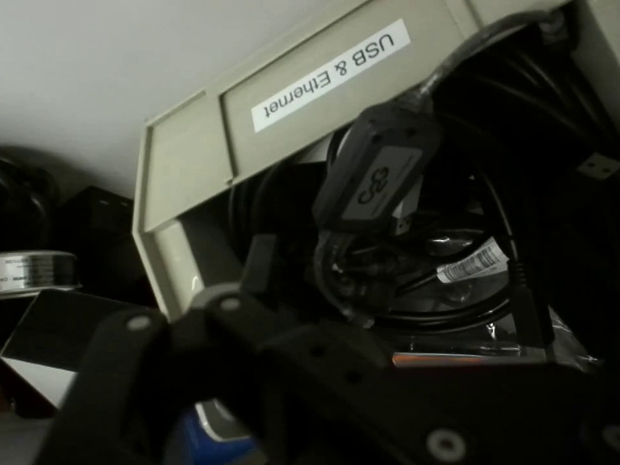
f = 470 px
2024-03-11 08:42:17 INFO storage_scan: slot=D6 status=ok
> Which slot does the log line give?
The log line gives slot D6.
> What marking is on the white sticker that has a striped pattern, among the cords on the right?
It has a printed barcode made of thin dark lines.
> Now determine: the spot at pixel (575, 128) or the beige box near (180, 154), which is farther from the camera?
the beige box near (180, 154)
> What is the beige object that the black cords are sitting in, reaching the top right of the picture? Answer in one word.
Bin
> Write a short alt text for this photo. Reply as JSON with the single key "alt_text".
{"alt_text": "A dim view of a beige storage container full of dark cords and plastic bags, with a black gripper in the foreground."}
